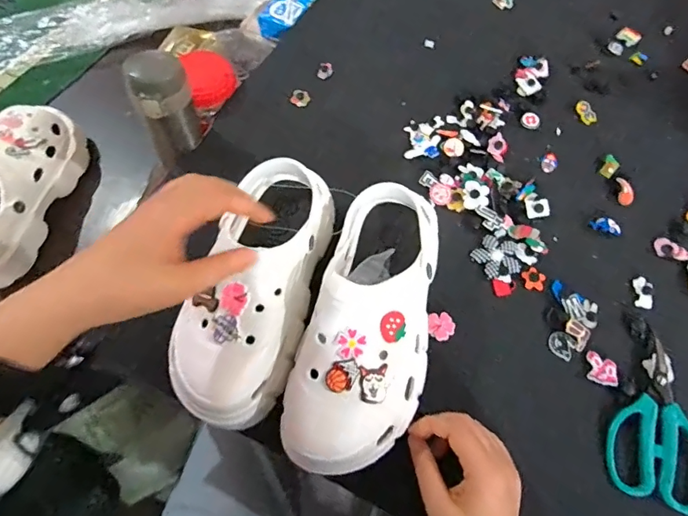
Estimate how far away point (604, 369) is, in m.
0.441
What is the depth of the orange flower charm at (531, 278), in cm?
49.3
